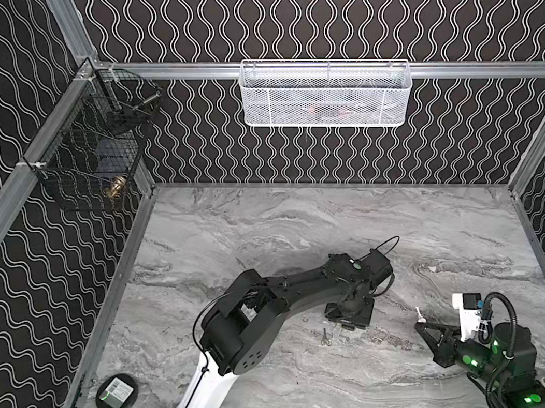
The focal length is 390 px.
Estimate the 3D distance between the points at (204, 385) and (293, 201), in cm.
69.7
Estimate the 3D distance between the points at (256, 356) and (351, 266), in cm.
24.7
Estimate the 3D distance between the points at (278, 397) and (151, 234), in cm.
59.4
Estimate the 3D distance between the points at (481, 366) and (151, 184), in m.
1.062
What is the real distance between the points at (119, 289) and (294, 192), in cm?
56.7
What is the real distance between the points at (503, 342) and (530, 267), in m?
0.498
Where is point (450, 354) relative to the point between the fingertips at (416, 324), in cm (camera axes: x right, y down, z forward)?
3.7, 3.3, -9.4
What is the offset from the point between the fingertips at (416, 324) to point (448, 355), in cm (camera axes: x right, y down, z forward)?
3.3, 3.3, -9.8
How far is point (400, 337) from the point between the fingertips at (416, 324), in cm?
12.1
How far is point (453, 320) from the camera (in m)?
0.945
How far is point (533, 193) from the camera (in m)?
1.191
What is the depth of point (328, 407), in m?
0.822
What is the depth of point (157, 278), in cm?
102.2
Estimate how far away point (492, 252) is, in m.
1.072
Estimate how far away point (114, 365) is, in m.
0.878
